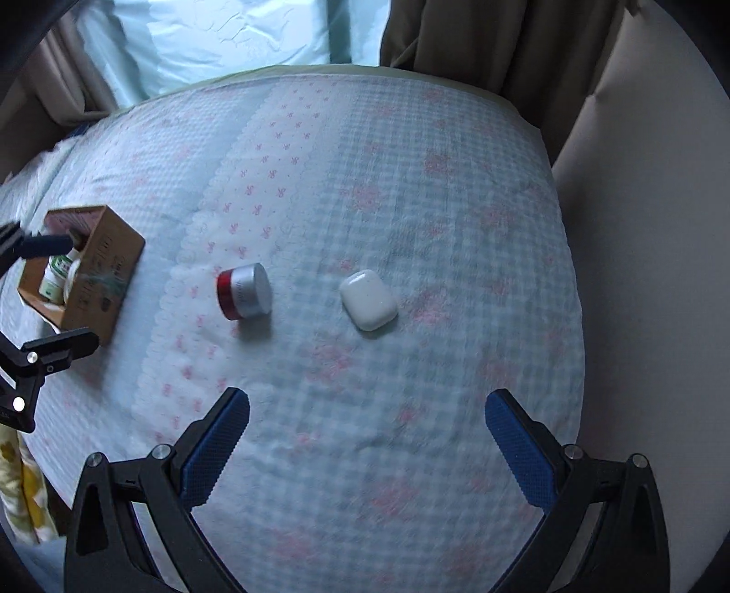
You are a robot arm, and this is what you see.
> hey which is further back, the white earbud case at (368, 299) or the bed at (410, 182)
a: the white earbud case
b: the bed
b
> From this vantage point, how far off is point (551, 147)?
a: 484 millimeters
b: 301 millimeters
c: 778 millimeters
a
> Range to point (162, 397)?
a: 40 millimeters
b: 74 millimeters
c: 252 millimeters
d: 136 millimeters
c
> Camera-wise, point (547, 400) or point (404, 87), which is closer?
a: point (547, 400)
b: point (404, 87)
a
